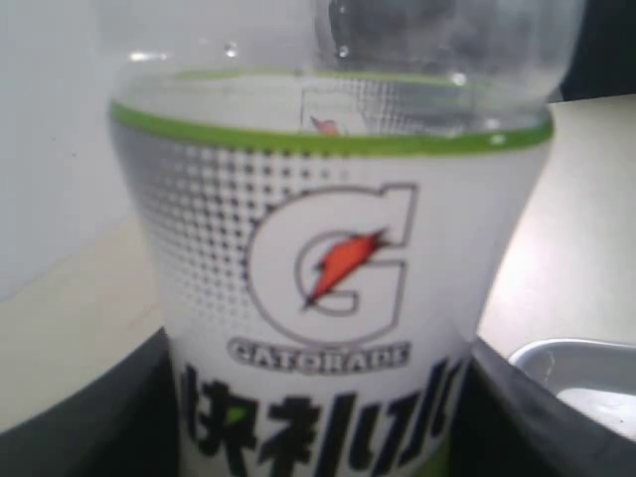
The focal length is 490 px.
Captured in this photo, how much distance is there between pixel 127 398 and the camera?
0.229ft

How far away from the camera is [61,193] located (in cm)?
43.6

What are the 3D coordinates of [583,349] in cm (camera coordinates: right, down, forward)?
(12.3, 6.1, 22.7)

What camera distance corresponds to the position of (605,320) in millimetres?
247

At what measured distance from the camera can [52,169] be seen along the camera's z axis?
1.397ft

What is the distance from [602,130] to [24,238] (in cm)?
58.0

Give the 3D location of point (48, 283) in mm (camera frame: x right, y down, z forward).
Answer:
(-223, 56, 412)

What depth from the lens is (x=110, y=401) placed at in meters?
0.07

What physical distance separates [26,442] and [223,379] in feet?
0.08

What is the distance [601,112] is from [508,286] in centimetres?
43.6

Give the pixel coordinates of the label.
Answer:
(329,257)

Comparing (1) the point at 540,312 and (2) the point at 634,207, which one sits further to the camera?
(2) the point at 634,207

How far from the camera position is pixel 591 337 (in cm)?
23.7

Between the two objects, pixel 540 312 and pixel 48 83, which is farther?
pixel 48 83

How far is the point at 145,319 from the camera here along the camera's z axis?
1.077 ft

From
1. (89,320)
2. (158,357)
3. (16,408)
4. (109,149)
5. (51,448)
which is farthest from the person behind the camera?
(109,149)

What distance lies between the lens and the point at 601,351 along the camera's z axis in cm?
22.3
